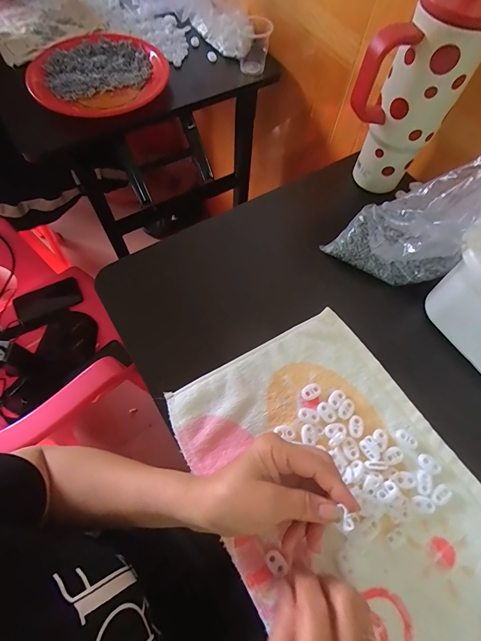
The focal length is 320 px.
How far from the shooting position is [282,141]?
817mm

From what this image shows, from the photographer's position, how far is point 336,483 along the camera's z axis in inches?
10.00

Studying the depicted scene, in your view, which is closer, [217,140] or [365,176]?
[365,176]

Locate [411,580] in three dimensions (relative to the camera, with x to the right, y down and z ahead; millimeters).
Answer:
(152, 231, 287)

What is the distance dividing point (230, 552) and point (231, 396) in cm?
13.9

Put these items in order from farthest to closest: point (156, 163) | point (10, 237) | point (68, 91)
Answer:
point (10, 237)
point (156, 163)
point (68, 91)

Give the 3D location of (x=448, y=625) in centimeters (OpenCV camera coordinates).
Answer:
(17.6, 25.8, 27.4)

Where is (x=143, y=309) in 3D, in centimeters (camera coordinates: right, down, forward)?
(-14.2, -1.6, 47.4)

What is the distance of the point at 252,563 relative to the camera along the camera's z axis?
287 millimetres

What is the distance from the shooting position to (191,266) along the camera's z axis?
47.4 cm

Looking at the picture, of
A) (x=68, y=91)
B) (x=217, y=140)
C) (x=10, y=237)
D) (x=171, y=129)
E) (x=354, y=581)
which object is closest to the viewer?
(x=354, y=581)

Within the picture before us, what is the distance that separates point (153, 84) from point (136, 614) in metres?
0.73

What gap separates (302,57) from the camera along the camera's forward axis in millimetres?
613

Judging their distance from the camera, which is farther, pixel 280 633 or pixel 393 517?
pixel 393 517

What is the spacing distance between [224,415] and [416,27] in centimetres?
43.9

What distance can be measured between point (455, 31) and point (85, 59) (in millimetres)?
613

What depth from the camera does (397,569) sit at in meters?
0.29

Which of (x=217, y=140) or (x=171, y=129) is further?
(x=217, y=140)

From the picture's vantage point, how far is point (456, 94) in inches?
14.30

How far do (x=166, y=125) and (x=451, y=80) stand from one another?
19.17 inches

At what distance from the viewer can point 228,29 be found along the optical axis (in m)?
0.64

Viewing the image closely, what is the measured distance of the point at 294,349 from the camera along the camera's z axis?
372 mm

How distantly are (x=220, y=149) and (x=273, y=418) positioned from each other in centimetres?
100.8
